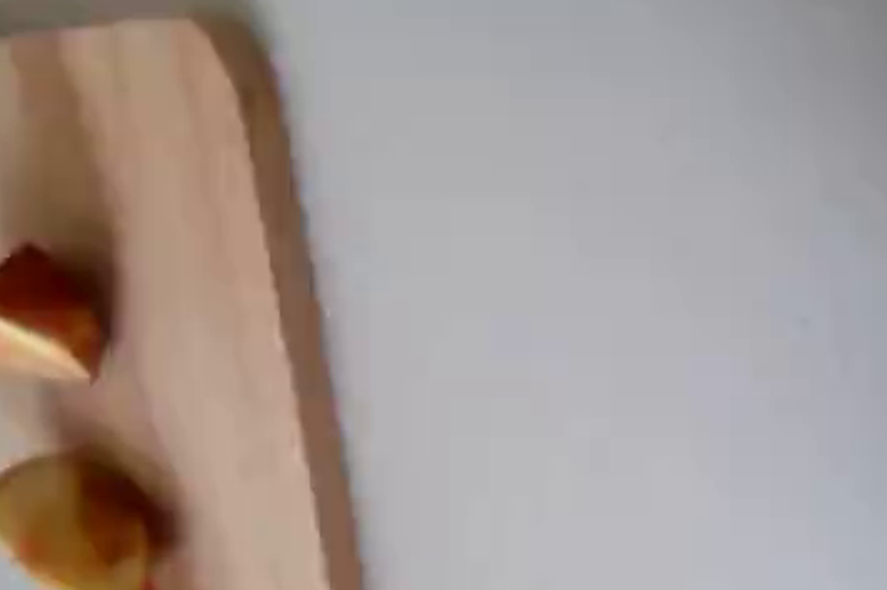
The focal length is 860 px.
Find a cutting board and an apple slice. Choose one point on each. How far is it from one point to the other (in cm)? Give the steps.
Cutting board: pixel (123, 146), depth ≈ 18.5 cm
Apple slice: pixel (28, 318), depth ≈ 20.7 cm
Difference in the image plane ≈ 4.7 cm
Depth difference = 20.7 - 18.5 = 2.2 cm
Distance = √(difference in the image plane² + depth difference²) = √(4.7² + 2.2²) = 5.2 cm
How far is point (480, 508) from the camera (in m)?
0.17
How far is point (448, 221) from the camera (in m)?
0.15
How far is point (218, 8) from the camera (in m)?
0.16
